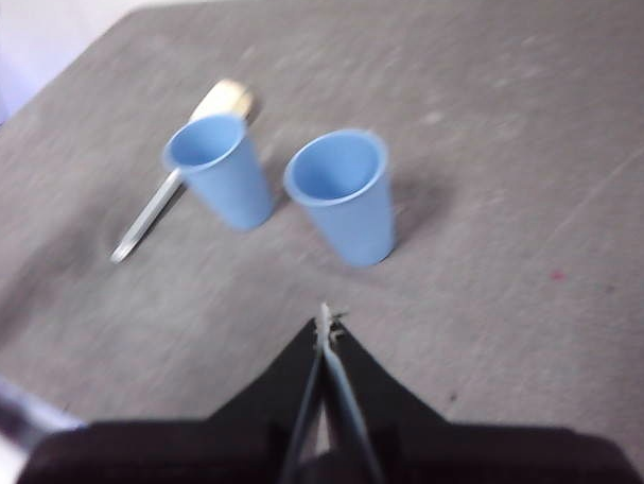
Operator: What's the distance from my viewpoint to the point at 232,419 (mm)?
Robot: ~78 mm
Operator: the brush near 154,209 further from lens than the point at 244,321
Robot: yes
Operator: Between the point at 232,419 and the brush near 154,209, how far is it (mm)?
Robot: ~533 mm
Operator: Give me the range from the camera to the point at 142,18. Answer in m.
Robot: ~0.98 m
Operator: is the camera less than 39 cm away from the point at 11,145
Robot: no
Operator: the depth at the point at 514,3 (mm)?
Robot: ~617 mm
